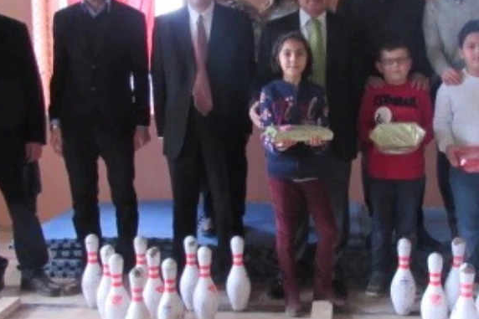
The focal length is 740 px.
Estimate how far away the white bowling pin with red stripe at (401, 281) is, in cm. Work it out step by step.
Opposite edges: (403, 238), (403, 315)
True size ≈ 25.2 cm
Size in pixels = 315 - 238 = 77 px
Distance from the camera = focal length · true size / size in pixels = 740 · 25.2 / 77 = 242.2 cm
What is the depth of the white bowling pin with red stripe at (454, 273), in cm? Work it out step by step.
Opposite edges: (460, 238), (448, 310)
True size ≈ 23.1 cm
Size in pixels = √((460 - 448)² + (310 - 238)²) = 73 px
Distance from the camera = focal length · true size / size in pixels = 740 · 23.1 / 73 = 234.2 cm
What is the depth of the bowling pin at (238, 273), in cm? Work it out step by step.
Opposite edges: (238, 236), (238, 311)
True size ≈ 25.2 cm
Size in pixels = 311 - 236 = 75 px
Distance from the camera = focal length · true size / size in pixels = 740 · 25.2 / 75 = 248.6 cm
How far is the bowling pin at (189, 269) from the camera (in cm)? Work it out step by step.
Opposite edges: (193, 236), (186, 308)
True size ≈ 23.3 cm
Size in pixels = √((193 - 186)² + (308 - 236)²) = 72 px
Distance from the camera = focal length · true size / size in pixels = 740 · 23.3 / 72 = 239.5 cm
